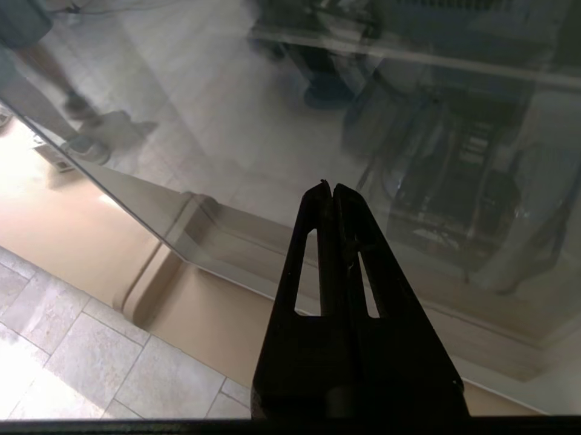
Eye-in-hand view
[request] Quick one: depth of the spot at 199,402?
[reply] Close to 1.26 metres.
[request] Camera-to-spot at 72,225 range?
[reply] I'd say 0.52 metres.
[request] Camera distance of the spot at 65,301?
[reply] The depth is 1.56 metres.
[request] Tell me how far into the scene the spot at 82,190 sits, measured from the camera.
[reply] Looks like 0.54 metres.
